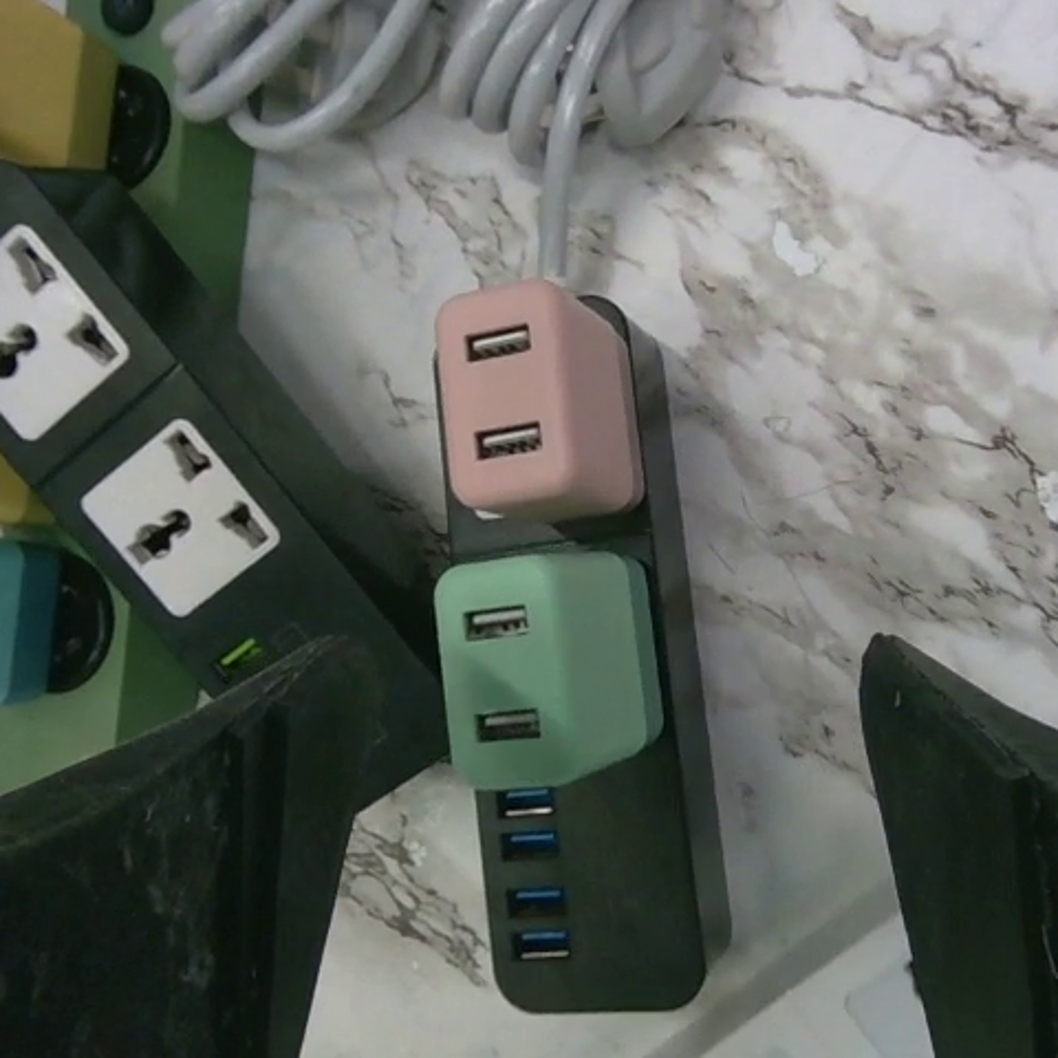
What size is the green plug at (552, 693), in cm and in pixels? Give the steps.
True size ≈ 4.1 cm
Edges: (535, 555), (563, 782)
Size in the image = √((563 − 535)² + (782 − 555)²) = 229 px
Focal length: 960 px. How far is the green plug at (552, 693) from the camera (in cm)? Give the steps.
Depth = focal length × true size ÷ size in the image = 960 × 4.1 ÷ 229 = 17.2 cm
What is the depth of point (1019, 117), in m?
0.228
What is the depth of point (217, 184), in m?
0.267
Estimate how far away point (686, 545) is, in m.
0.240
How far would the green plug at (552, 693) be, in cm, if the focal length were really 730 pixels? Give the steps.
Depth = focal length × true size ÷ size in the image = 730 × 4.1 ÷ 229 = 13.1 cm
